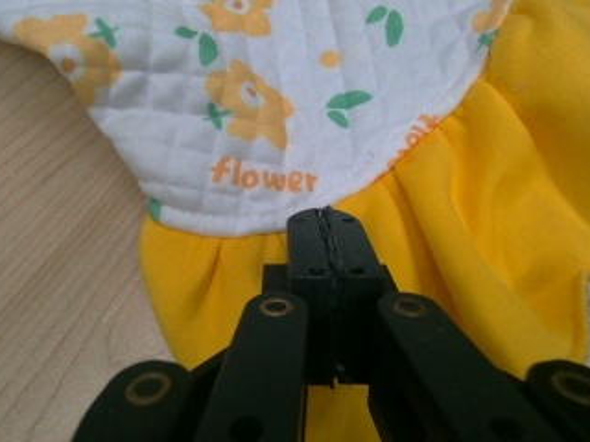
**Question:** How far is pixel (x=578, y=170) from me, looking through this camera? Reply in plain English.
**Answer:** The scene depth at pixel (x=578, y=170) is 12.1cm.

**Question:** Compute the depth of pixel (x=388, y=59) in camera coordinates. Reply in plain English.
**Answer:** Pixel (x=388, y=59) appears at a camera distance of 13.4cm.

**Question:** Can you see the gathered yellow frill?
**Answer:** Yes.

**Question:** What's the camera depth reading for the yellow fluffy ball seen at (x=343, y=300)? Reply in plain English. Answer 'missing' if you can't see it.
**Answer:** missing

